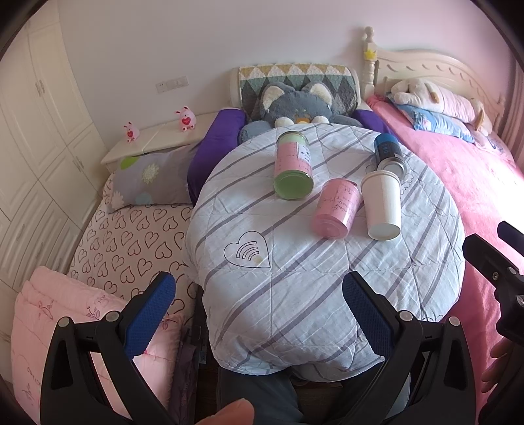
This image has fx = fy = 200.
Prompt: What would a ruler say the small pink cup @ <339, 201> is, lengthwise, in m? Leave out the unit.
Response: 0.089

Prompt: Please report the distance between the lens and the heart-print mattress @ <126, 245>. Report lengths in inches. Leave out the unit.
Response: 34.4

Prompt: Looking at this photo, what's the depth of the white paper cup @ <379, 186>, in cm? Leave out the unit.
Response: 26.7

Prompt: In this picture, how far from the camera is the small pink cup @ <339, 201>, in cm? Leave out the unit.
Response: 25.8

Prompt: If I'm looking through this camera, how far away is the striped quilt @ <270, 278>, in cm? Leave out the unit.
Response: 26.1

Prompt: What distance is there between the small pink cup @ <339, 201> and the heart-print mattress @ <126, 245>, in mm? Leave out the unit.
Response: 1011

